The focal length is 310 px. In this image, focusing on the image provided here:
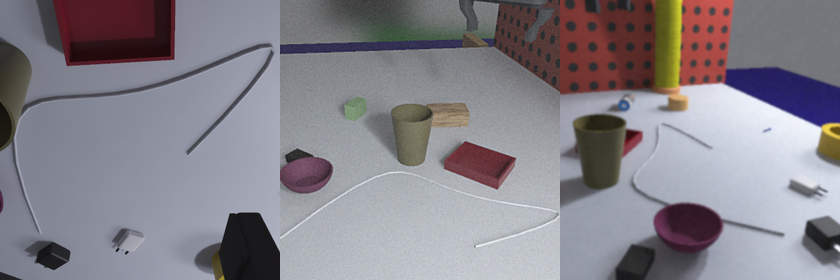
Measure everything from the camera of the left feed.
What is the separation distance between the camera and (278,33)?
13.00 inches

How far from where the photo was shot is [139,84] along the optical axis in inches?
14.33

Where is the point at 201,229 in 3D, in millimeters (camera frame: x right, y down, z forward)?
(108, 158, 542)

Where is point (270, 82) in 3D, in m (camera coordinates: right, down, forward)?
(0.155, -0.068, 0.366)

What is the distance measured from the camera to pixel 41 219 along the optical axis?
0.52 m

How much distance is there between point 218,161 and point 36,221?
12.41 inches

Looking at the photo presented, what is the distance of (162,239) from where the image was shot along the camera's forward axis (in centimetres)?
55.7

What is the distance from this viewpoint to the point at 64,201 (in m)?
0.49

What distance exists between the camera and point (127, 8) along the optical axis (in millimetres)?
308

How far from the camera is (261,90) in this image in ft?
1.22

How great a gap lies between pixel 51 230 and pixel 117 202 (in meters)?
0.14

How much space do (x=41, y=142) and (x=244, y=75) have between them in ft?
0.90

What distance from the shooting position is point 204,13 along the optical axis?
0.32 meters

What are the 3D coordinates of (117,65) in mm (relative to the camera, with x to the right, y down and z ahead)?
(-26, -85, 349)

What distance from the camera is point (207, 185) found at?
1.549ft

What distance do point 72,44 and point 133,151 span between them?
16.7cm
